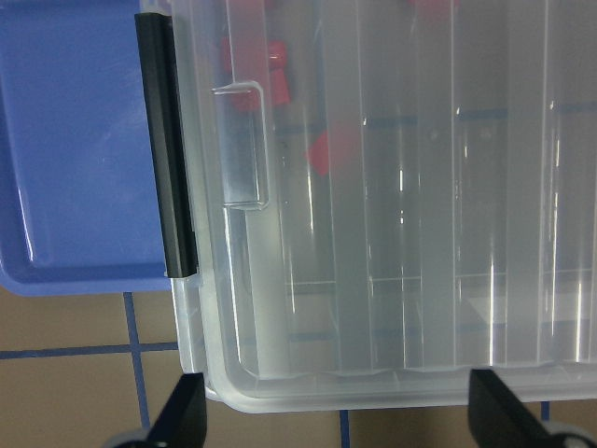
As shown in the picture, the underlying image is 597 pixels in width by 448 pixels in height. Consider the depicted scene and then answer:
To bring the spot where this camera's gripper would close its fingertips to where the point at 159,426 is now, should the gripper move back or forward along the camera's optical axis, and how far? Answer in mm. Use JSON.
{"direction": "back", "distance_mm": 47}

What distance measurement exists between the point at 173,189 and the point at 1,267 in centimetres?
29.9

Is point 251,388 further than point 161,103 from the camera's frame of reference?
Yes

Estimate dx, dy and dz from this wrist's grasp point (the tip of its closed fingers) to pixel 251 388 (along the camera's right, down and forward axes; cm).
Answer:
(-4.9, 6.4, 16.2)

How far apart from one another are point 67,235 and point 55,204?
36 mm

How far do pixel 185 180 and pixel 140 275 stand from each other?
8.63 inches

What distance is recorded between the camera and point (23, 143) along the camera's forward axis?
1.524ft

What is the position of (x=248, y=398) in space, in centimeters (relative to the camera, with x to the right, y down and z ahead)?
(-3.8, 12.6, 31.7)

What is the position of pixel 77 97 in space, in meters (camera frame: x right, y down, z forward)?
(-0.235, -0.135, 0.456)

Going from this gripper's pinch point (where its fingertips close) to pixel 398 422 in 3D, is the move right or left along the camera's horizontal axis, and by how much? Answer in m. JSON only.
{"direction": "right", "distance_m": 0.105}

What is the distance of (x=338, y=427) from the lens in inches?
20.46

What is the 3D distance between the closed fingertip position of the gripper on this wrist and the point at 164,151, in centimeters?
19.7

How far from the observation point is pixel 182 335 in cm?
31.6

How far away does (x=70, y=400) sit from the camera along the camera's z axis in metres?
0.522

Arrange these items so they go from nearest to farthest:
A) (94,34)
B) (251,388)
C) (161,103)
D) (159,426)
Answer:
1. (159,426)
2. (161,103)
3. (251,388)
4. (94,34)

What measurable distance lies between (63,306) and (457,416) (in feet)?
1.576

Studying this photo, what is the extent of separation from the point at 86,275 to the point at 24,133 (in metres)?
0.166

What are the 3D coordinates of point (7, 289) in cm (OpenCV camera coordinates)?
(-31.8, 7.0, 46.8)

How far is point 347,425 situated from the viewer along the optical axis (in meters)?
0.519

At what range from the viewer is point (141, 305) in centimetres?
49.8

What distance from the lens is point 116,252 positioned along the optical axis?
0.484 m

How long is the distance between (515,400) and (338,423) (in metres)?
0.439

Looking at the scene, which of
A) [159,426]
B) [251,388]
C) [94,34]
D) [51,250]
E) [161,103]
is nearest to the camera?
[159,426]

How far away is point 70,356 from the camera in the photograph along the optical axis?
20.11 inches

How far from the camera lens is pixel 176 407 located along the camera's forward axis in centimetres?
12.3

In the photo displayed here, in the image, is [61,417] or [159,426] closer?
[159,426]

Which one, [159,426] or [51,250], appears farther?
[51,250]
